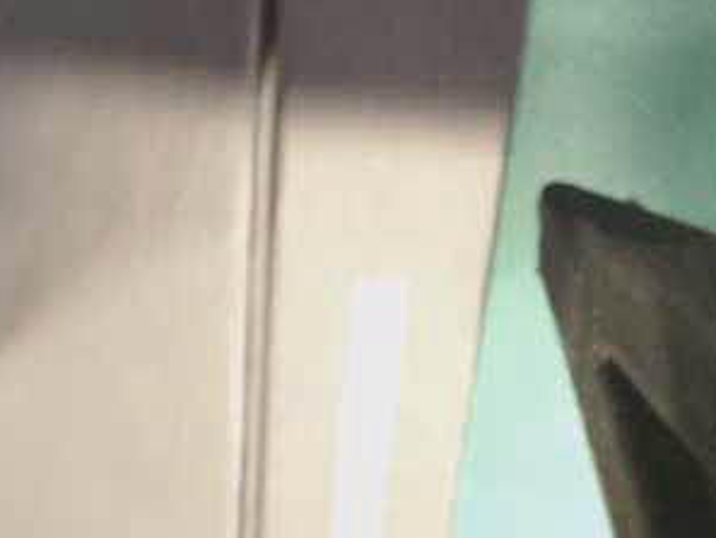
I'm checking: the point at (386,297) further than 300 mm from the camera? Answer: No.
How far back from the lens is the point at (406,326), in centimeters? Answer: 13.4
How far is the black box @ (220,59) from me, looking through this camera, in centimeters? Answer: 11.9
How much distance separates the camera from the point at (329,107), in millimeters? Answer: 121
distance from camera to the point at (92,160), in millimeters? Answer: 125
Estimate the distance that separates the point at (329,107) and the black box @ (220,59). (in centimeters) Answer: 0.9
